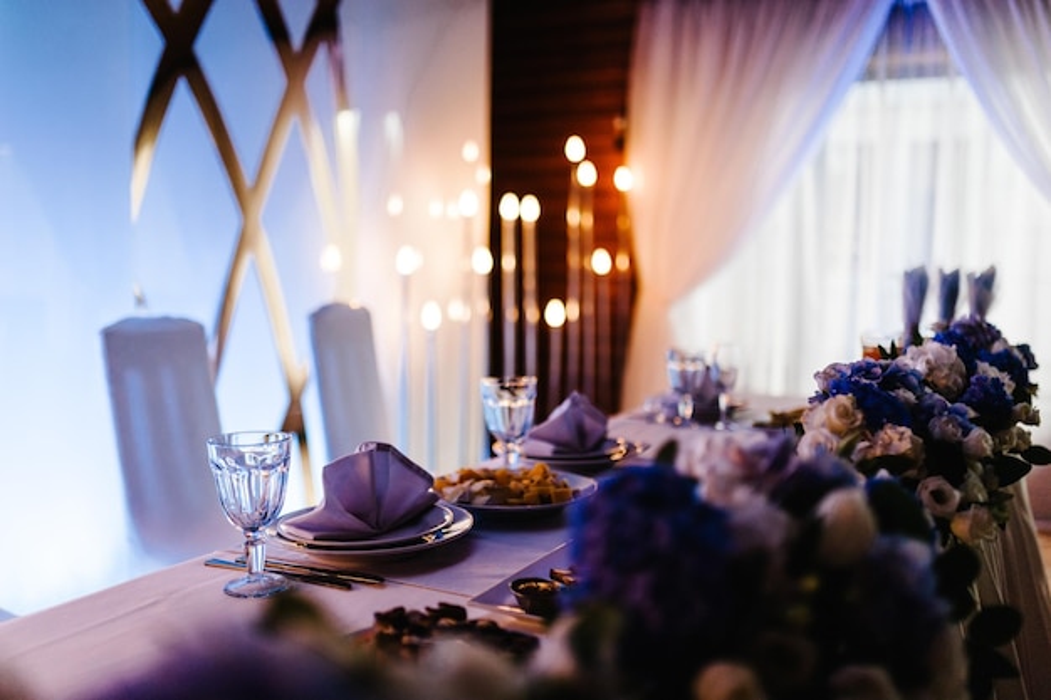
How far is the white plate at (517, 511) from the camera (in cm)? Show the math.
Edges: (455, 504), (597, 482)
Real size ≈ 22.1 cm
Apparent size = sqrt((597 - 455)^2 + (504 - 482)^2) = 144 px
Focal length ≈ 950 px
Distance = focal length * real size / apparent size = 950 * 22.1 / 144 = 145.8 cm
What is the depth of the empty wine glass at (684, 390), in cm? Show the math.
Edges: (683, 352), (683, 424)
Real size ≈ 18.5 cm
Apparent size = 424 - 352 = 72 px
Distance = focal length * real size / apparent size = 950 * 18.5 / 72 = 244.1 cm
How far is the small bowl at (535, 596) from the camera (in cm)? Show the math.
Edges: (510, 587), (560, 587)
Real size ≈ 5.5 cm
Apparent size = 560 - 510 = 50 px
Distance = focal length * real size / apparent size = 950 * 5.5 / 50 = 104.5 cm
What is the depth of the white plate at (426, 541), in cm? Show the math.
Edges: (267, 536), (473, 526)
Real size ≈ 27.7 cm
Apparent size = sqrt((473 - 267)^2 + (536 - 526)^2) = 206 px
Distance = focal length * real size / apparent size = 950 * 27.7 / 206 = 127.7 cm
